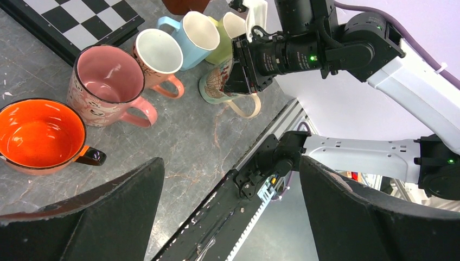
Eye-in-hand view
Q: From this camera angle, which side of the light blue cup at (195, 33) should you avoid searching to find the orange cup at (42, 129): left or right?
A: right
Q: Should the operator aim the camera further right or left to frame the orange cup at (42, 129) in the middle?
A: left
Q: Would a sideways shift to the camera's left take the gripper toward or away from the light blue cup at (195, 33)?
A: toward
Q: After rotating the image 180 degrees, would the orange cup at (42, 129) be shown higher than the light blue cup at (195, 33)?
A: yes
